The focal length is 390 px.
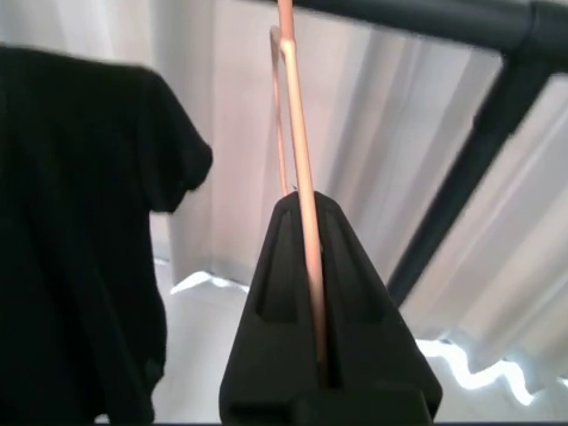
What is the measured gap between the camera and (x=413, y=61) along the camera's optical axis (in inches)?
30.16

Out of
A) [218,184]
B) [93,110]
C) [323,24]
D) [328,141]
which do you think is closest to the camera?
[93,110]

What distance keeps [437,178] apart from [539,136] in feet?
0.719

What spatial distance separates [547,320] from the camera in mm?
1127

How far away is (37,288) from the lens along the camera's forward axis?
39.1 centimetres

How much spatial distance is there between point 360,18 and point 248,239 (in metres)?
1.065

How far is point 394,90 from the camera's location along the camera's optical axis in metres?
0.816

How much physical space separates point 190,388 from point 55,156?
0.940 meters

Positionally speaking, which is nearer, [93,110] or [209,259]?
[93,110]

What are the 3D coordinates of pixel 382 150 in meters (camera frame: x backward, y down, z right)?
(-0.921, -0.147, 0.232)

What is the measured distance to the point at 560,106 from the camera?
0.771m

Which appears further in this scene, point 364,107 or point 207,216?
point 207,216

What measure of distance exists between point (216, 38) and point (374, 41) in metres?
0.333

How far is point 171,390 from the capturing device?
3.579ft

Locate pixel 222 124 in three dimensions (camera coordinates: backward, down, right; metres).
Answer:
(-1.003, -0.231, -0.161)

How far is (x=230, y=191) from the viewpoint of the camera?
1.152 meters

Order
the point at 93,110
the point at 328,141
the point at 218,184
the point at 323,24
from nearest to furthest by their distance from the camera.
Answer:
the point at 93,110
the point at 323,24
the point at 328,141
the point at 218,184

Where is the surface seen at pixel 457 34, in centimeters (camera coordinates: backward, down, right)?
(-22.8, -10.5, 10.2)

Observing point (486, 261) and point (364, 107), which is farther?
point (486, 261)

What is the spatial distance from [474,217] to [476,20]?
857 mm

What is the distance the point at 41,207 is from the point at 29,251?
0.155 feet

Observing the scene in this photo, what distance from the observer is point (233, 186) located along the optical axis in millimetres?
1135

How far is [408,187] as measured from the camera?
3.196ft
